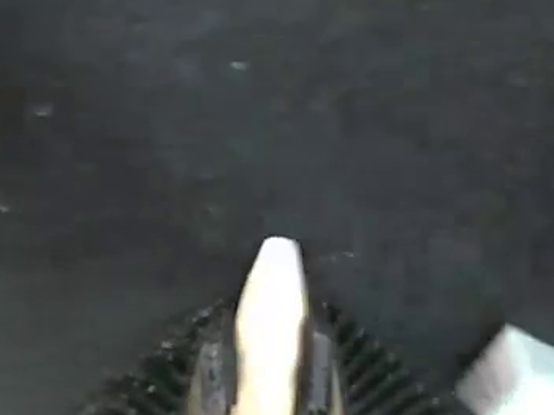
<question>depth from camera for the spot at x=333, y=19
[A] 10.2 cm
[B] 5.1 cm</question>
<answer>[A] 10.2 cm</answer>
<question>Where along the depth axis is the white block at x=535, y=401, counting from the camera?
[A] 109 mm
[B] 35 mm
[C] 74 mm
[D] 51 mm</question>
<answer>[A] 109 mm</answer>
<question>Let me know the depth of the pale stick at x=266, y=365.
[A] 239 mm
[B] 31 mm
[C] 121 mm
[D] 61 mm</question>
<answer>[C] 121 mm</answer>
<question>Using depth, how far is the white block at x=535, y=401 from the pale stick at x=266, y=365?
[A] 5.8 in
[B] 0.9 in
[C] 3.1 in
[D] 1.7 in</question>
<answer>[D] 1.7 in</answer>
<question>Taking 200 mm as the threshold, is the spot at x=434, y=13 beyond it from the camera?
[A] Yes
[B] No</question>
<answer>[B] No</answer>
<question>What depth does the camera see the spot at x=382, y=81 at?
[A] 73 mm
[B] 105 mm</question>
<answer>[B] 105 mm</answer>
